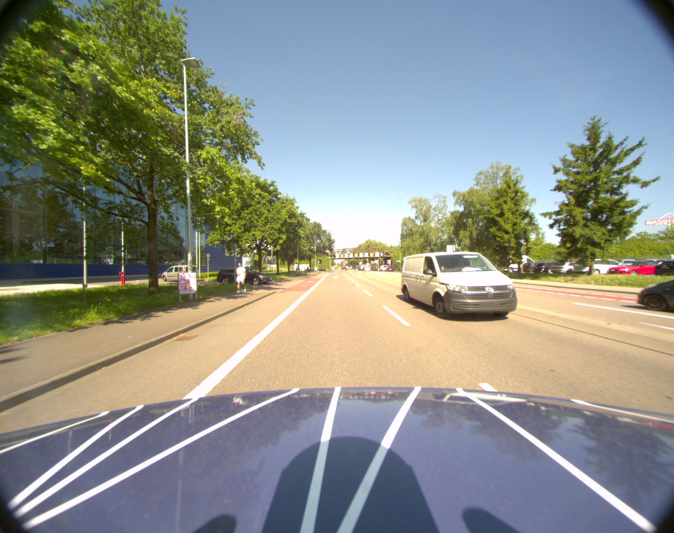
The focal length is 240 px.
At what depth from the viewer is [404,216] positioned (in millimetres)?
60441

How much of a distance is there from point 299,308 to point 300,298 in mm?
2922

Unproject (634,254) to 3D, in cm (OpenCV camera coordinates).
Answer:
(6102, -298, 4869)

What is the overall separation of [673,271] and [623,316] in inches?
775

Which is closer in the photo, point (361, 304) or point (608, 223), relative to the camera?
point (361, 304)

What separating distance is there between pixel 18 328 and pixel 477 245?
39316 millimetres

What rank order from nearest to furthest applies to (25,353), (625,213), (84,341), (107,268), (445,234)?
(25,353) < (84,341) < (625,213) < (107,268) < (445,234)

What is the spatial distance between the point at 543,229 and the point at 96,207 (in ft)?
144

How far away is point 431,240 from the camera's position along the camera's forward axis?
56.1 m

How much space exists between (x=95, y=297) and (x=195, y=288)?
8.05m

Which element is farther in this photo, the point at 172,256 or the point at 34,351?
the point at 172,256

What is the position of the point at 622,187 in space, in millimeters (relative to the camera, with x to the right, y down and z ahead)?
(22164, -6375, 18470)

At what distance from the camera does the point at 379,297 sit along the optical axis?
12.4 m

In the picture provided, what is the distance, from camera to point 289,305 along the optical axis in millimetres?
10687

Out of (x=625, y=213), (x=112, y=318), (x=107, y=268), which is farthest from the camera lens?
(x=107, y=268)

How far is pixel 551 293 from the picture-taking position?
1393 cm

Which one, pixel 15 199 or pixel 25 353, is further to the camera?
pixel 15 199

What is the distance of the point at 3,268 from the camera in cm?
2226

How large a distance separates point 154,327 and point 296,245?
27.8 meters

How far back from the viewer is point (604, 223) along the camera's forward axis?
1883 cm

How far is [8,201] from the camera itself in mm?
10375

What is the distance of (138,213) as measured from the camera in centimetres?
1207

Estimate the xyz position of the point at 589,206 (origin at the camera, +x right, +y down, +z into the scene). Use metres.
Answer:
(21.38, -5.32, 20.16)
